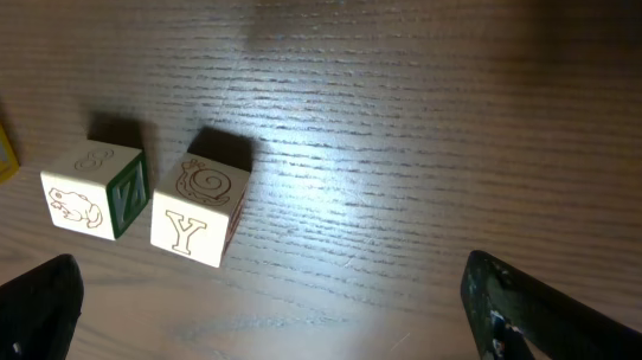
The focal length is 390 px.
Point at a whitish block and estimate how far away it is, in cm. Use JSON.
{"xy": [198, 204], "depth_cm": 14.0}
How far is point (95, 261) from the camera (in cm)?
21.9
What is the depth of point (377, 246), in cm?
16.4
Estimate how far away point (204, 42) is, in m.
0.140
